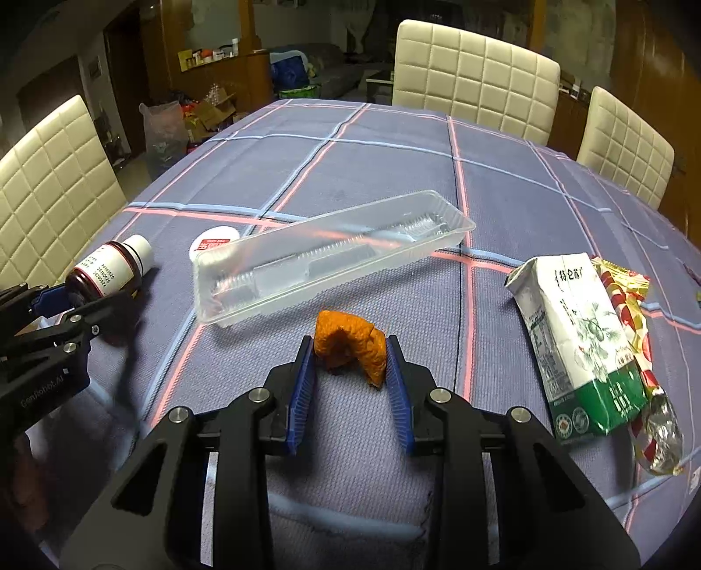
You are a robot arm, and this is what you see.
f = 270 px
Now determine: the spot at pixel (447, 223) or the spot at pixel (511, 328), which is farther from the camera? spot at pixel (447, 223)
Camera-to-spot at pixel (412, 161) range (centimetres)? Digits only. 26.1
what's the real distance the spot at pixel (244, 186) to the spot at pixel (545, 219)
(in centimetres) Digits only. 29.2
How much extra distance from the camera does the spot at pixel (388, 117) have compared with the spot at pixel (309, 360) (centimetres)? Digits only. 25.4
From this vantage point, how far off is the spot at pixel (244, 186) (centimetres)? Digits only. 22.7
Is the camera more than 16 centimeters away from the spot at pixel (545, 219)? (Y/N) Y.
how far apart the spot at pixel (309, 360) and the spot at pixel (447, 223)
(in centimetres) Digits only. 13.6
